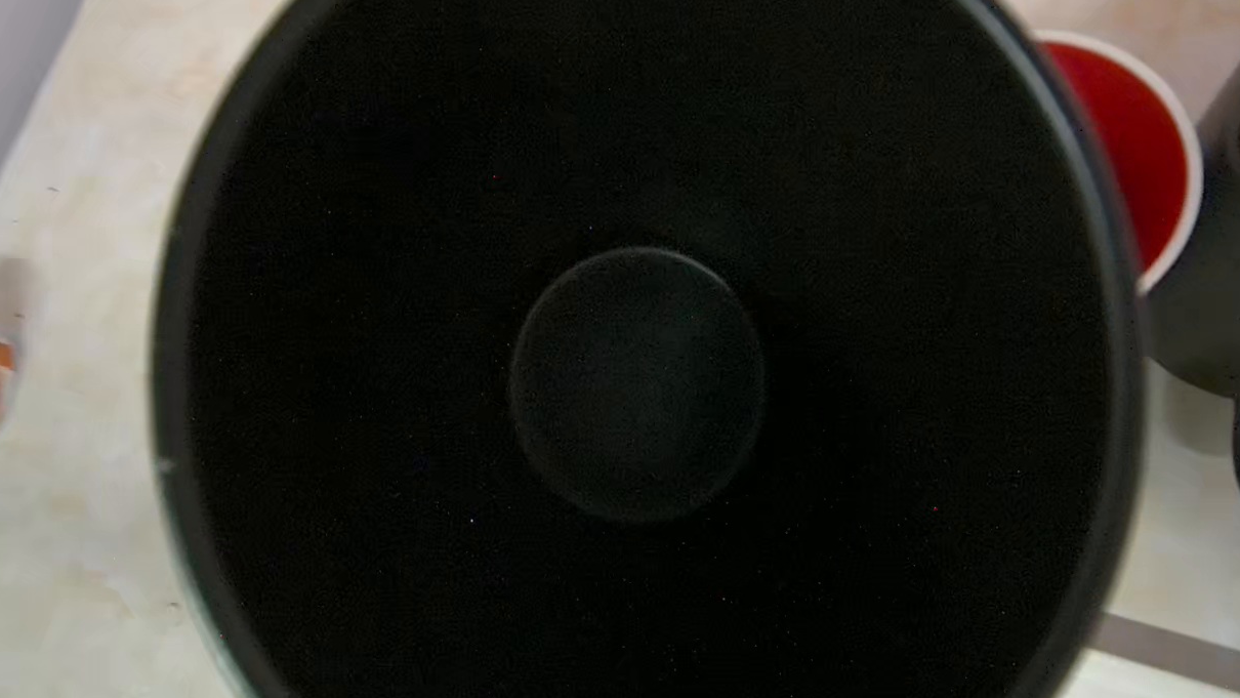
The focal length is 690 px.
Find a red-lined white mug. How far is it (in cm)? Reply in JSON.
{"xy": [1143, 127], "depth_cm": 18.6}
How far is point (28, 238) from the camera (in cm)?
44.0
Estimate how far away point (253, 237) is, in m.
0.068
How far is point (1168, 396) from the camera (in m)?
0.231
